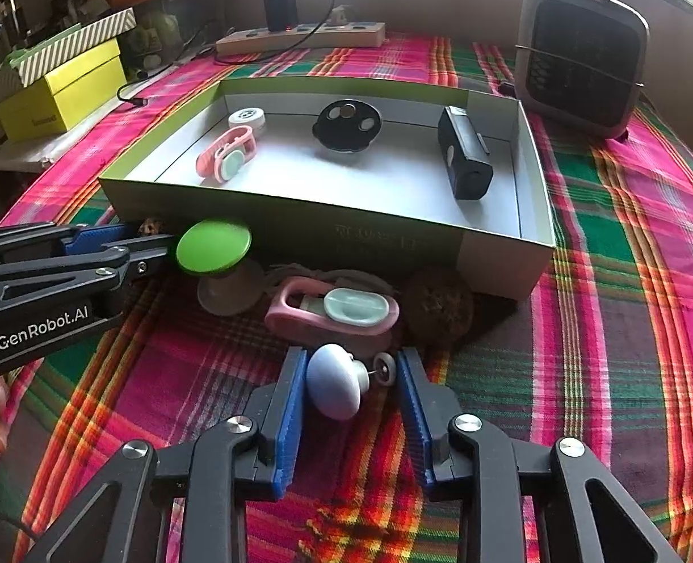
Prompt: What distance is the blue knob near 334,386 from the camera at? No need to be exact.
Response: 105 millimeters

Prompt: I'd like to know how much farther point 208,68 is than the green knob near 215,244 from where the camera is. No need to be exact.
Response: 268 millimeters

Prompt: I'd like the distance from the camera to the tabletop near 635,344. No need to be exact.
Response: 124 millimeters

Prompt: Compared with the box near 351,236, is point 502,407 farther from the camera?
Response: no

Prompt: What's the camera depth reading for point 143,431? No need to be exact.
Response: 116 millimeters

Prompt: Is the distance from the camera to point 91,147 greater than the distance to point 250,295?
Response: yes

Prompt: Is point 643,347 more than 300 millimeters from where the picture was taken?
Response: no

